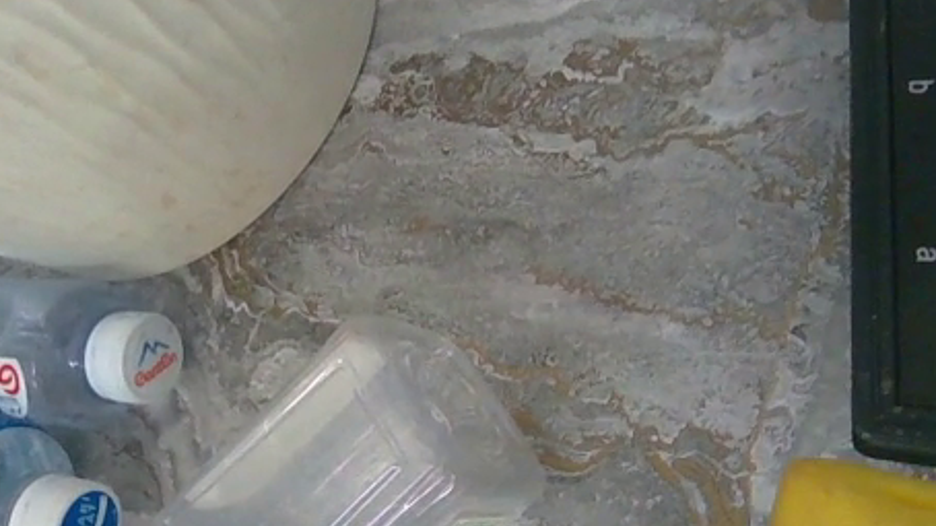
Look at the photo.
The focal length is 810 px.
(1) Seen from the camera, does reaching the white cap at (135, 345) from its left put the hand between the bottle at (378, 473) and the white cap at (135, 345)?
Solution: no
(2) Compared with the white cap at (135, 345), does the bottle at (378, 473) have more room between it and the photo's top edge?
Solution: yes
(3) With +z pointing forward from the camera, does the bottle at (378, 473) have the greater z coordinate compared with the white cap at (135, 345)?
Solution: no
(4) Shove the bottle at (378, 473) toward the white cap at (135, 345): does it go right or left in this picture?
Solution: left
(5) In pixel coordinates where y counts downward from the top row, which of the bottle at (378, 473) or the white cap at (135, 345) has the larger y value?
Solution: the bottle
